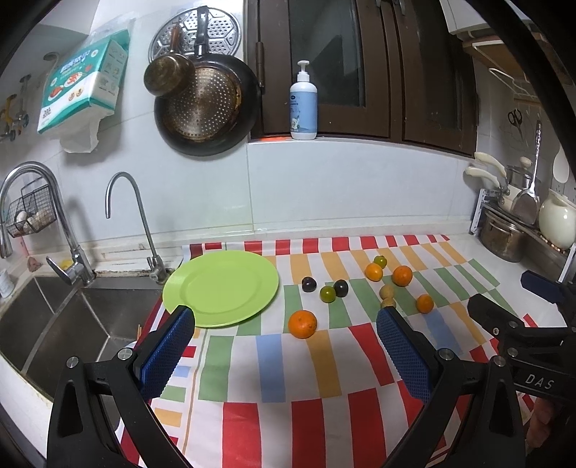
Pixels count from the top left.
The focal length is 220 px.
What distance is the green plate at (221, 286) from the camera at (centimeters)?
I'd say 40.2 centimeters.
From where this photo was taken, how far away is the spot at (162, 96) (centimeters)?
It's roughly 30.3 centimeters from the lens.
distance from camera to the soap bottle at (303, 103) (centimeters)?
Somewhere near 39.8 centimeters.
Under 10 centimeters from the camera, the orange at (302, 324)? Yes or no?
No.
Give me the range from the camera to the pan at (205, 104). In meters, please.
Maybe 0.338 meters.
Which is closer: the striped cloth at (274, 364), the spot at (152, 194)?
I'd say the striped cloth at (274, 364).
